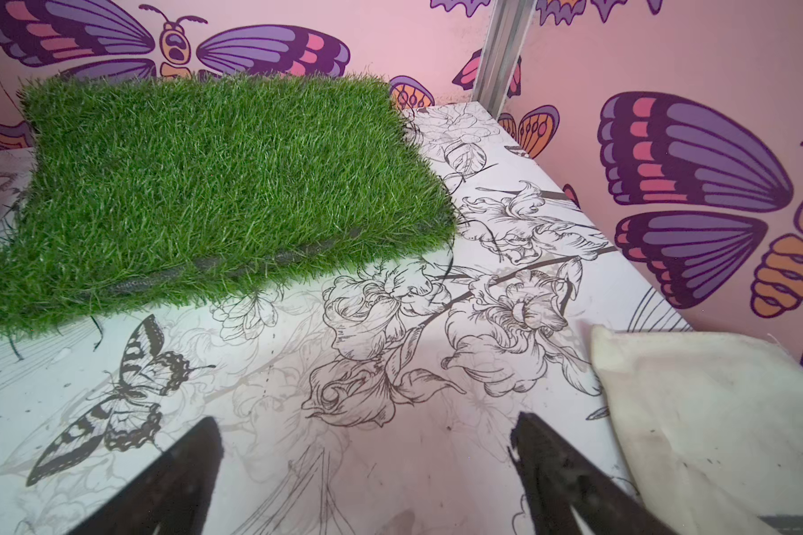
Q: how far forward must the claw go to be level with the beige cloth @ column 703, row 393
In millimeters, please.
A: roughly 62 mm
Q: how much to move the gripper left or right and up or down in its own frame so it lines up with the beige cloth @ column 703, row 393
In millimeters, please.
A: 192 mm to the right, 52 mm down
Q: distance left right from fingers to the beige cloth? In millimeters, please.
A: 192 mm to the right
